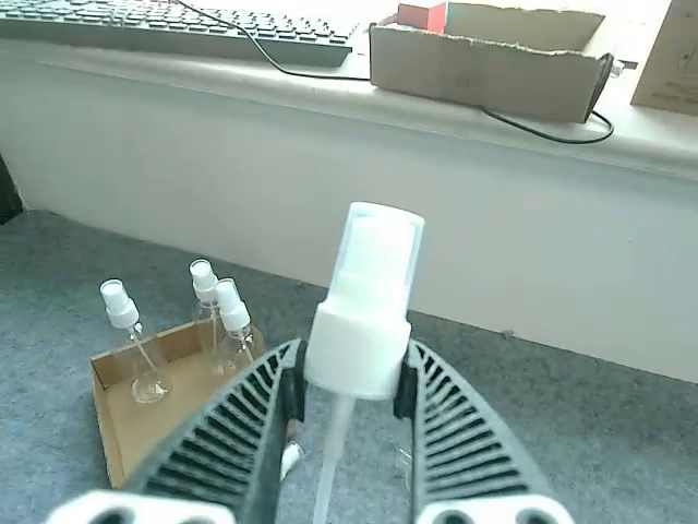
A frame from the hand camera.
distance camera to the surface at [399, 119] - 423mm
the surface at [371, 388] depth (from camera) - 114mm
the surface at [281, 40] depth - 462mm
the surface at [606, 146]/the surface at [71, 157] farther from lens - The surface at [71, 157]
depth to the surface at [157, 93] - 538mm
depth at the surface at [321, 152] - 510mm
